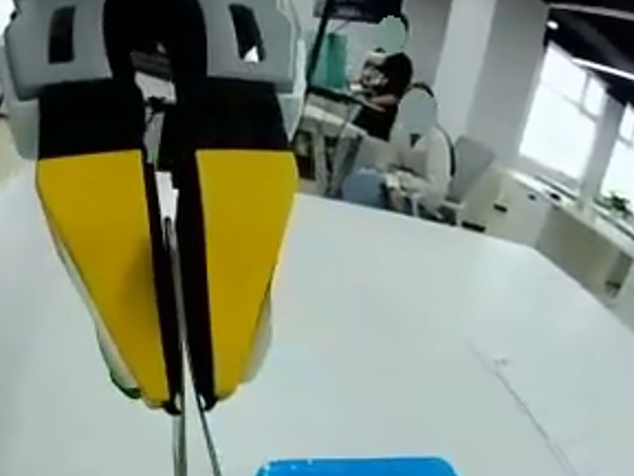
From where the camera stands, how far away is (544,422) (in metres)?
0.42

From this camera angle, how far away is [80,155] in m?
0.08

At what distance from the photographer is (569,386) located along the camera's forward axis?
514mm

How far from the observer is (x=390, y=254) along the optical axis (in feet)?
2.35

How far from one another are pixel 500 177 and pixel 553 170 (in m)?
1.81

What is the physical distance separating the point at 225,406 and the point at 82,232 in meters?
0.26

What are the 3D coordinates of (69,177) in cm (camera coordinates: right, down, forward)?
(-4.5, -1.3, 7.7)

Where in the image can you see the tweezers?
[181, 461]

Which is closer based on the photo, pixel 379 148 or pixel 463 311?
pixel 463 311

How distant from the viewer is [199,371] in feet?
0.26

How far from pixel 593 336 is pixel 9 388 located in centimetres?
85.4

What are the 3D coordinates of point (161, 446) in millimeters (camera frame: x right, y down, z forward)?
(-93, 128, 255)

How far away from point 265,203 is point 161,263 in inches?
0.89

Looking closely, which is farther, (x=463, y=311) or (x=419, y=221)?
(x=419, y=221)

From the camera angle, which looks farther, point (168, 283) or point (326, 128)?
point (326, 128)

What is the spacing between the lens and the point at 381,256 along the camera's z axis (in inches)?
27.49

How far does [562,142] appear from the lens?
5.11m

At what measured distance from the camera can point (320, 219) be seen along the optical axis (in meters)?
0.78
